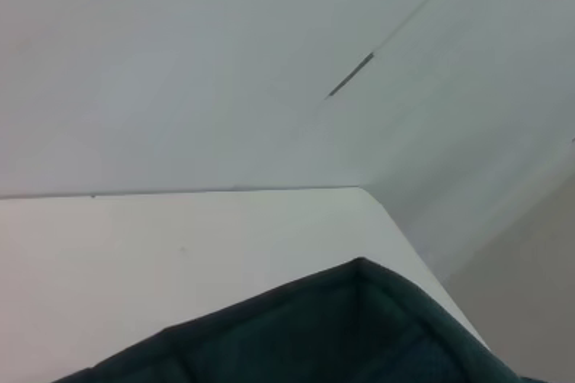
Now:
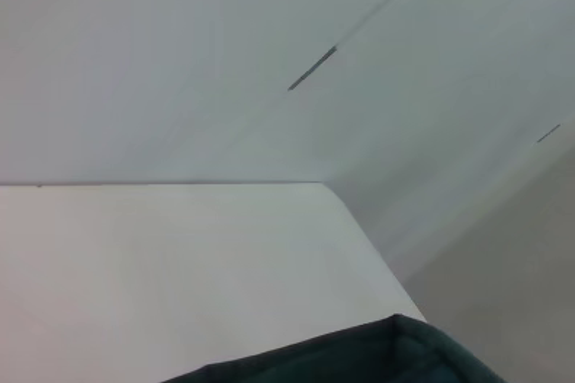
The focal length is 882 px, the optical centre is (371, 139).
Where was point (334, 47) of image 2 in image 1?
[371, 54]
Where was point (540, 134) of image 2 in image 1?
out of view
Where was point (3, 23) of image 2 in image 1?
[58, 46]
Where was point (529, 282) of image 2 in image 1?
[570, 281]
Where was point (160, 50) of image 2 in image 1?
[203, 64]
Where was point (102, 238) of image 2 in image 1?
[152, 247]
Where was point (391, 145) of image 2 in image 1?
[427, 149]
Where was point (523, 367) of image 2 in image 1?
[566, 366]
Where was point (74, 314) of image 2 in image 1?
[129, 320]
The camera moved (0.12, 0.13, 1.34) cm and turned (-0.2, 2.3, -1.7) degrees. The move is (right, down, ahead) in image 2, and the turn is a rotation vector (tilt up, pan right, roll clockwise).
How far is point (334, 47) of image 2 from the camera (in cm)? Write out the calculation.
Same point in image 1: (371, 54)
Lens distortion: small
Corrected for the turn = (371, 54) rotated by (0.2, -2.3, 1.7) degrees = (338, 50)
Shift in x = 338 - 334 = 4 px, too small to triangulate
Depth ≈ 55.3 cm
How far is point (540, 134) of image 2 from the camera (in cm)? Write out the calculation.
Same point in image 1: out of view, so can't triangulate
Depth ≈ 119.1 cm
